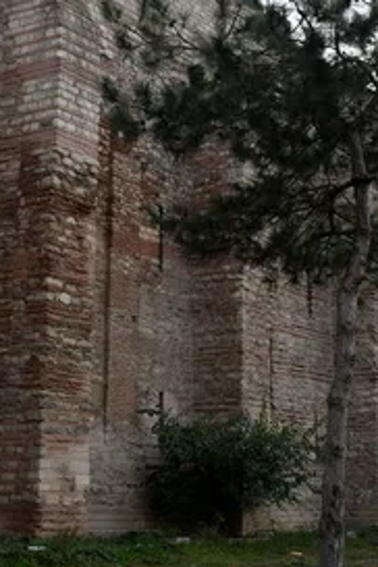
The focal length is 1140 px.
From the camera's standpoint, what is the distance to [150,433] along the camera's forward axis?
1966 cm

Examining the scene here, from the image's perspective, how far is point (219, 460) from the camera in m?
19.0

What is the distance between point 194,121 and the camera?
10624mm

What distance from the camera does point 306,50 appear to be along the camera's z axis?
988 cm

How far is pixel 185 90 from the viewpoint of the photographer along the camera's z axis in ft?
35.1

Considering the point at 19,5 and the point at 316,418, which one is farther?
the point at 316,418

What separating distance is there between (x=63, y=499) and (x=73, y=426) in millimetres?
1005

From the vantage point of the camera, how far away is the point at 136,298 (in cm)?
1968

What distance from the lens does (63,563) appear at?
14647 millimetres

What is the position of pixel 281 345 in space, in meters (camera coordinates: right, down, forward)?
(1.80, 1.21, 22.55)

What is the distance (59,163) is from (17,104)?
1.29 meters

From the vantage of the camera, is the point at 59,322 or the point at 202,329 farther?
the point at 202,329

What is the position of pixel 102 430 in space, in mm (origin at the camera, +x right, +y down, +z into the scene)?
(-1397, 2378, 18575)

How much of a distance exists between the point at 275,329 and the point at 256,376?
1.36 meters

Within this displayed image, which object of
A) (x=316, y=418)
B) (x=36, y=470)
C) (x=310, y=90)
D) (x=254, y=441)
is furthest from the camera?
(x=316, y=418)

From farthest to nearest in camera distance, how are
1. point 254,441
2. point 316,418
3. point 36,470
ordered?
point 316,418 → point 254,441 → point 36,470

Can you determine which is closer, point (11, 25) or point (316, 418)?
point (11, 25)

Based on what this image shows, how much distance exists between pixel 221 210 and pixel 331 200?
111 centimetres

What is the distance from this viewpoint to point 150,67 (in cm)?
1112

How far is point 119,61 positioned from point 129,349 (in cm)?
507

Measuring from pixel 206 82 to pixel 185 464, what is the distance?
10.0m

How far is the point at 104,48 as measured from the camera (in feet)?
64.9

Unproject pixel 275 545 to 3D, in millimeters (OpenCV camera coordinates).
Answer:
(1361, 4153, 18537)
